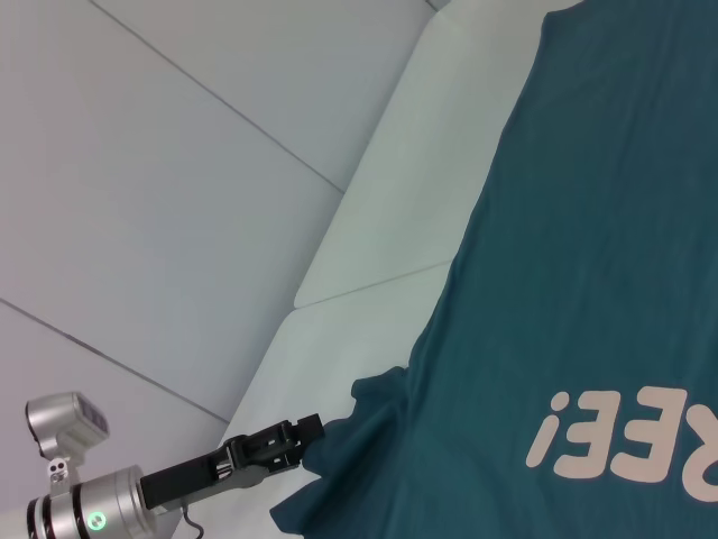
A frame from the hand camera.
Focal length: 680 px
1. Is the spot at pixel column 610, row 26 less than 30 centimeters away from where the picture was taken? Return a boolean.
False
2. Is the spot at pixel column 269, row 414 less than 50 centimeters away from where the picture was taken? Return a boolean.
False
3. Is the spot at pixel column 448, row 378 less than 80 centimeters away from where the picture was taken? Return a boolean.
True
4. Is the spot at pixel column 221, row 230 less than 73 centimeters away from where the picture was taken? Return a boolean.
False
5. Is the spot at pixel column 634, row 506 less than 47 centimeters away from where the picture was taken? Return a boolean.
True
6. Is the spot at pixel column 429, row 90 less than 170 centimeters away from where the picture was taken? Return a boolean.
True
